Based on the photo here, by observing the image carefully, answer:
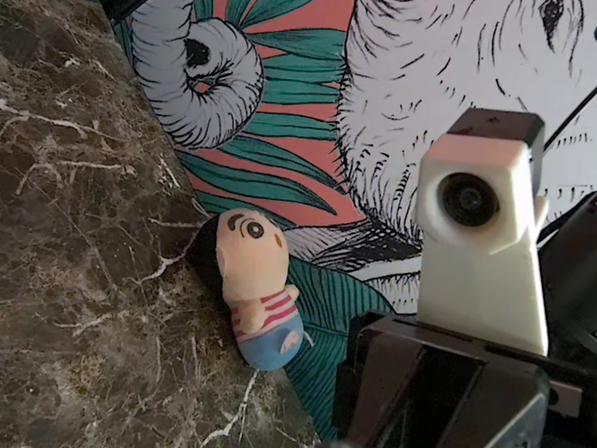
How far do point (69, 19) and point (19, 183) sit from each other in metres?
0.251

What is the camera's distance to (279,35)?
72.3 cm

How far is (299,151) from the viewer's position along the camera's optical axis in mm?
736

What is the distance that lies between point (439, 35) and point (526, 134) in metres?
0.524

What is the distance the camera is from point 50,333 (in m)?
0.430

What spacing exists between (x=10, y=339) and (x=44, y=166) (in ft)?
0.537

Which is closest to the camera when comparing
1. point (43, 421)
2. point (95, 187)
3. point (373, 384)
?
point (373, 384)

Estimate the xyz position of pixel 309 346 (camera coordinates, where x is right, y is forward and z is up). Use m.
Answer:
(0.017, 0.774, -0.160)

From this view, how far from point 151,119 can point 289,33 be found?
0.207m

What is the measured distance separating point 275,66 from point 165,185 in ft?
0.702

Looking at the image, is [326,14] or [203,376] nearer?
[203,376]

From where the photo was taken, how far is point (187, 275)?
61.6 cm

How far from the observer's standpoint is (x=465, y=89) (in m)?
0.656

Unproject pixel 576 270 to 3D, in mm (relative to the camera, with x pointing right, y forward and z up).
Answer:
(130, 246, -20)

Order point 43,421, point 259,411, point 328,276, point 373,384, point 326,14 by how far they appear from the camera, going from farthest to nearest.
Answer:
point 328,276
point 326,14
point 259,411
point 43,421
point 373,384

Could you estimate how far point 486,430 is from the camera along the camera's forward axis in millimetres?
162

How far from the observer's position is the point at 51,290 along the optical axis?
0.448m

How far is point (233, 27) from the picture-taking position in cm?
74.2

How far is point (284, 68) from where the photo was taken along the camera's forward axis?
0.727m

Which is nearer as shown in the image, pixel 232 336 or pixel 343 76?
pixel 232 336

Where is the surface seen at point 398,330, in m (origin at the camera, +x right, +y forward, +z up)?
(0.040, 0.214, -0.039)

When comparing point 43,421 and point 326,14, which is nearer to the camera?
point 43,421

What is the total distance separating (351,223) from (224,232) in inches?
7.96
